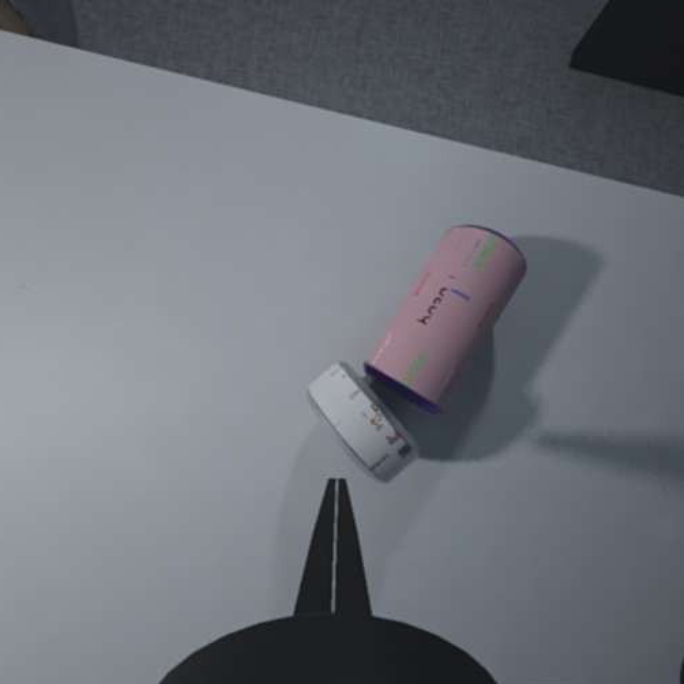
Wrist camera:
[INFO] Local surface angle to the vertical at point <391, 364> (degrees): 56
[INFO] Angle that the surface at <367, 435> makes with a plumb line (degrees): 88
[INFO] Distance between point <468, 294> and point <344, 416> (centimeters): 10.9
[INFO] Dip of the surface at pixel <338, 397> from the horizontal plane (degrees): 36
